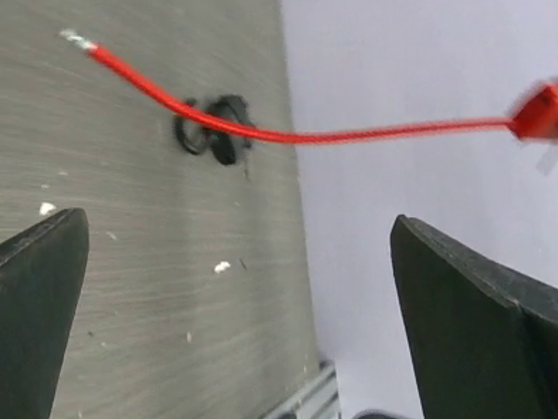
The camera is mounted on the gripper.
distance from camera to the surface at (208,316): 49 centimetres
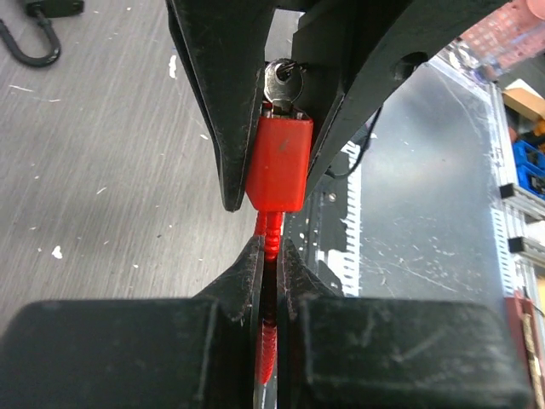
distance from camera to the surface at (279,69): 11 centimetres
